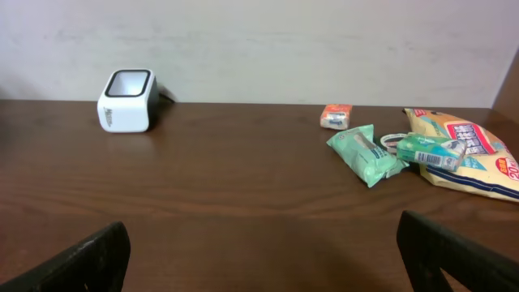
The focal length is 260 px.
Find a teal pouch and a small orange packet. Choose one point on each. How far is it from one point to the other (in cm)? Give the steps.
Teal pouch: pixel (371, 162), depth: about 36.5 cm
Small orange packet: pixel (334, 116), depth: about 50.2 cm
Offset across the image: about 8.0 cm
Depth offset = 50.2 - 36.5 = 13.7 cm
Total distance = sqrt(offset across the image^2 + depth offset^2) = sqrt(8.0^2 + 13.7^2) = 15.9 cm
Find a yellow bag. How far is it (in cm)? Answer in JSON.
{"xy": [485, 177], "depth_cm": 34.4}
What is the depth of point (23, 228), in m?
0.300
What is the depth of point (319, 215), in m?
0.322
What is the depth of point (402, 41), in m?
0.542
